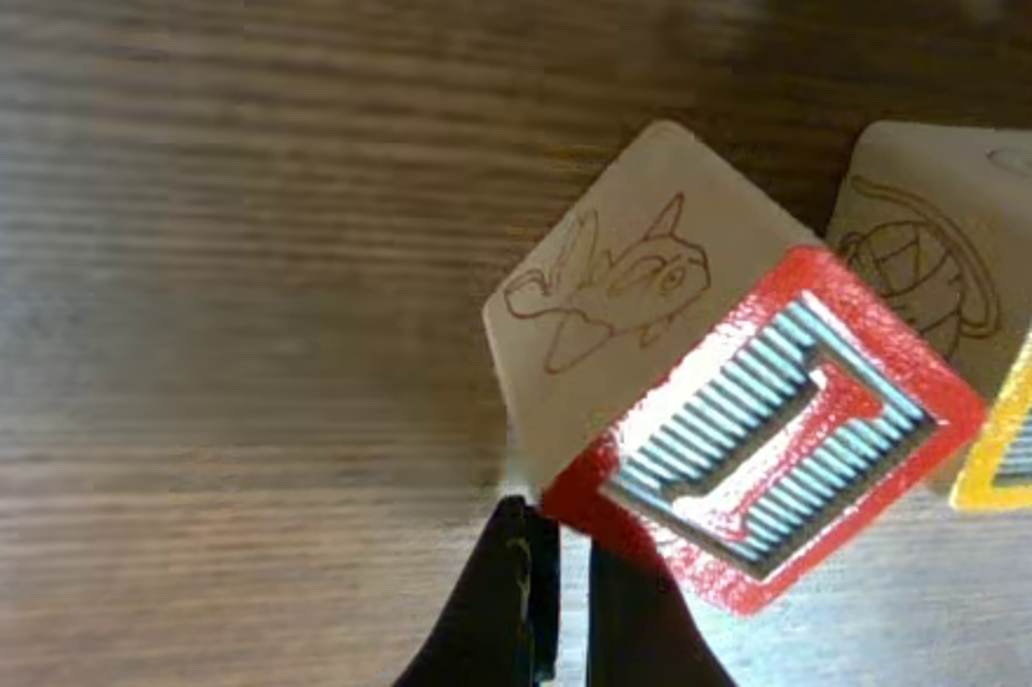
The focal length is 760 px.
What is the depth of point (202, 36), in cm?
6.8
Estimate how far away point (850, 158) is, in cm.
8.8
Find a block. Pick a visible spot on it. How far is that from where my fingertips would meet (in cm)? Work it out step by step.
Where the fingertips would meet: pixel (537, 536), depth ≈ 9.5 cm
Block: pixel (735, 404), depth ≈ 6.3 cm
Forward = object depth - fingertip depth = 6.3 - 9.5 = -3.2 cm
Right of the fingertips ≈ 1.7 cm
Down from the fingertips ≈ -2.2 cm
Total distance = √(forward² + right² + down²) = √((-3.2)² + 1.7² + (-2.2)²) = 4.2 cm
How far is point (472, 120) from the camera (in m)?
0.077
